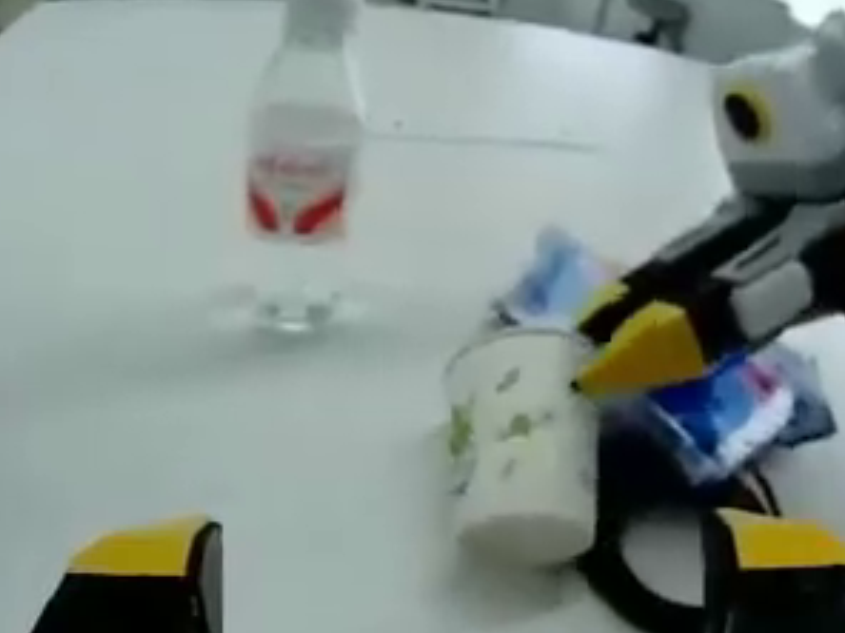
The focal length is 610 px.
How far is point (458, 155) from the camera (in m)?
0.546
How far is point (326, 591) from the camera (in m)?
0.204
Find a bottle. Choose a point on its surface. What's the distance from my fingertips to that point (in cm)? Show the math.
Where the fingertips would meet: pixel (429, 503), depth ≈ 12.4 cm
Bottle: pixel (309, 106), depth ≈ 24.8 cm
Forward = object depth − fingertip depth = 24.8 − 12.4 = 12.4 cm
Right of the fingertips ≈ -5.4 cm
Down from the fingertips ≈ -12.0 cm
Total distance = √(forward² + right² + down²) = √(12.4² + (-5.4)² + (-12.0)²) = 18.1 cm
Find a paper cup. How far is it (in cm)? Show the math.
Position in the image: (526, 434)
Opposite edges: (449, 451), (595, 444)
Apparent size = √((595 − 449)² + (451 − 444)²) = 146 px
Actual size ≈ 5.6 cm
Depth = focal length × actual size ÷ apparent size = 610 × 5.6 ÷ 146 = 23.4 cm
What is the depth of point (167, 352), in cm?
28.5
